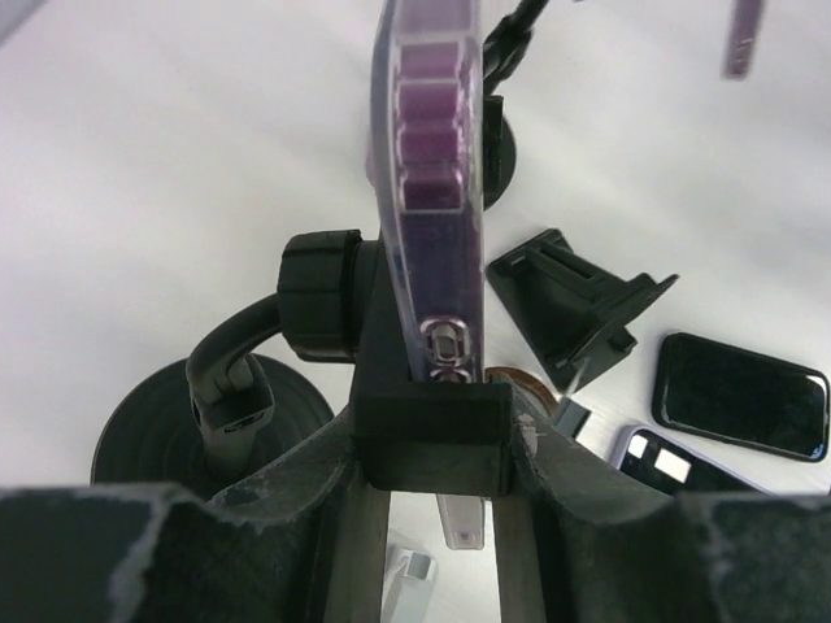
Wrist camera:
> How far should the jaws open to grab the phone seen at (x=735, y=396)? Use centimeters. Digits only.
7.5
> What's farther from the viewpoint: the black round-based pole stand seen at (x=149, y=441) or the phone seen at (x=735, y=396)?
phone
